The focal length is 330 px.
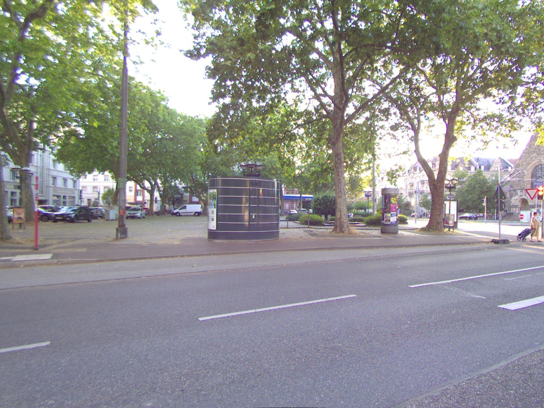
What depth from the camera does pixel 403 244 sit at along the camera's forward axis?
15.0 meters

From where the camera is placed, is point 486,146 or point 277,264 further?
point 486,146

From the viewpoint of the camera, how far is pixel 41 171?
6076cm

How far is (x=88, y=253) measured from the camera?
437 inches

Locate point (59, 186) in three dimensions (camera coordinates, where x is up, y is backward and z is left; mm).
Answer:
(3070, -65571, 39788)

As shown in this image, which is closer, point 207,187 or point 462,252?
point 462,252

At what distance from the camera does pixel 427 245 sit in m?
14.6

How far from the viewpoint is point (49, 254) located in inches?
411

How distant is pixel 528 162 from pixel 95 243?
8860 centimetres

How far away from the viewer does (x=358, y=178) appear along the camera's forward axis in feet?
194

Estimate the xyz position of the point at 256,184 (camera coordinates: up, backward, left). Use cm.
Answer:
(83, -1485, 65)

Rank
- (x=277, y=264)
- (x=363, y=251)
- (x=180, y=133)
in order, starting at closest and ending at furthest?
1. (x=277, y=264)
2. (x=363, y=251)
3. (x=180, y=133)

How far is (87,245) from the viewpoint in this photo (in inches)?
500

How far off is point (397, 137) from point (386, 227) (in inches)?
575

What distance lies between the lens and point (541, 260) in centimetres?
977

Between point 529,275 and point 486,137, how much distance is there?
2219 cm

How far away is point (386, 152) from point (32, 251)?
2807 centimetres

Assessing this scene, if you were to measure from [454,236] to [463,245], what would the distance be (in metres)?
2.81

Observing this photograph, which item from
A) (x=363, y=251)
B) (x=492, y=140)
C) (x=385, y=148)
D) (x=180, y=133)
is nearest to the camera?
(x=363, y=251)

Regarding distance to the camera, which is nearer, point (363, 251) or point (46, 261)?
point (46, 261)

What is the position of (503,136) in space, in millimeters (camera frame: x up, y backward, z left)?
(4879, -24128, -17366)

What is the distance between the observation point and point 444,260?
9946mm

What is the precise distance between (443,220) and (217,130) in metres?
17.6
